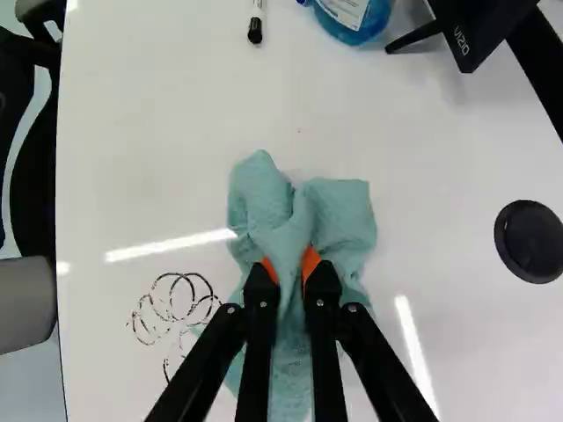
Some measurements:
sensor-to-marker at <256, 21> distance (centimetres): 25.8
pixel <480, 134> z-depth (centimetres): 24.4
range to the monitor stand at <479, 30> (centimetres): 18.4
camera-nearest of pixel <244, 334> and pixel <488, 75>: pixel <244, 334>
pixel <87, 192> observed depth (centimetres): 23.0
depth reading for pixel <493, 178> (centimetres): 23.3
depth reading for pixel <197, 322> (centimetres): 20.5
